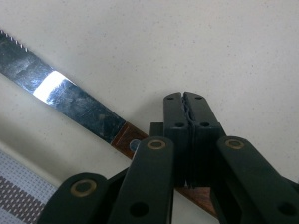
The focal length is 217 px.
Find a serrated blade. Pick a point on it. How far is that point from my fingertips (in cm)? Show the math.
Where the fingertips would meet: at (186, 123), depth ≈ 11.2 cm
Serrated blade: at (57, 95), depth ≈ 9.9 cm
Forward = object depth − fingertip depth = 9.9 − 11.2 = -1.3 cm
Right of the fingertips ≈ -6.1 cm
Down from the fingertips ≈ -1.3 cm
Total distance = √(forward² + right² + down²) = √((-1.3)² + (-6.1)² + (-1.3)²) = 6.4 cm
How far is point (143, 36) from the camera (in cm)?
10.7
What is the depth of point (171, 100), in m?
0.094
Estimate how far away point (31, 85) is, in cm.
9.8
